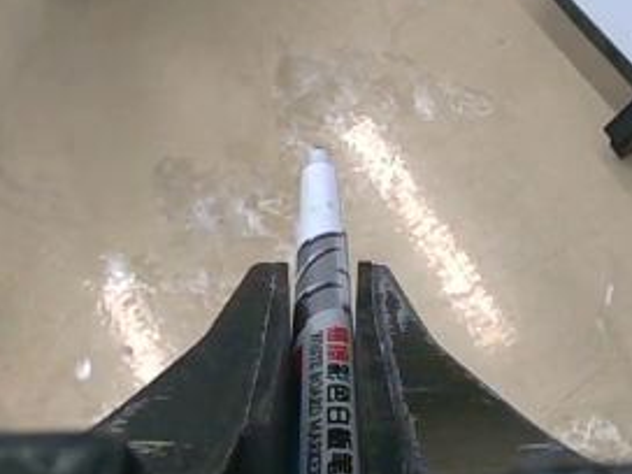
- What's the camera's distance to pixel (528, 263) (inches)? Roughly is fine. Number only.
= 16
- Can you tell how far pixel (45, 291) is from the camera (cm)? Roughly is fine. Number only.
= 45
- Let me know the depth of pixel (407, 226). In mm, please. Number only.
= 418
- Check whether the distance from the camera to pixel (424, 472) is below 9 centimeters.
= yes
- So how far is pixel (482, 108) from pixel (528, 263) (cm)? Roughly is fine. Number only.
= 8
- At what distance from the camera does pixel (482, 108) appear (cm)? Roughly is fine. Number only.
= 43
